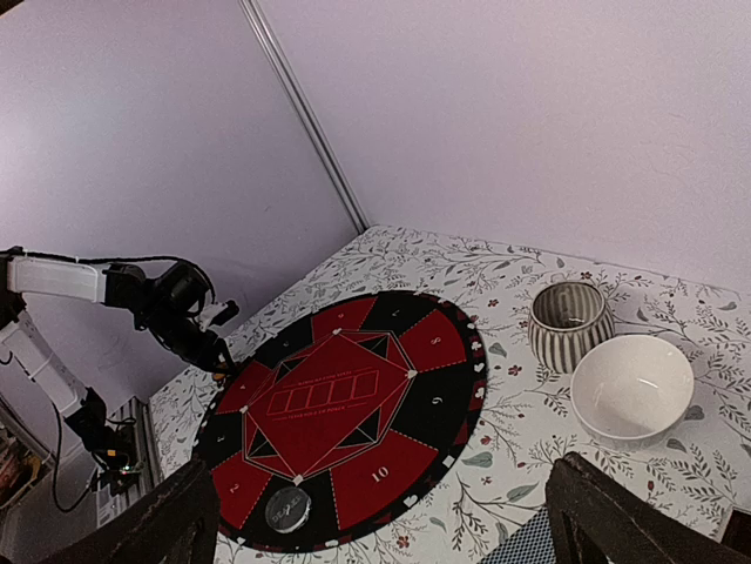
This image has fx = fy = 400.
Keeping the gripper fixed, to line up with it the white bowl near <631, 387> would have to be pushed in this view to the left.
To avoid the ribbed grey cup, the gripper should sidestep left.
